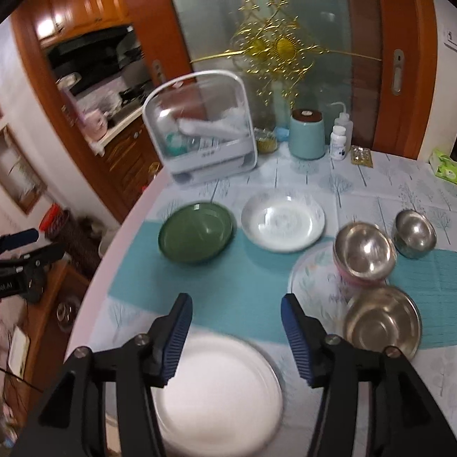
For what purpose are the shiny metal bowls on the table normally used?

Holding food

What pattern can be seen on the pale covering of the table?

The pale covering bears a pattern of plant-like motifs.

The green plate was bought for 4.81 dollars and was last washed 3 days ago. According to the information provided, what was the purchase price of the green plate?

4.81 dollars

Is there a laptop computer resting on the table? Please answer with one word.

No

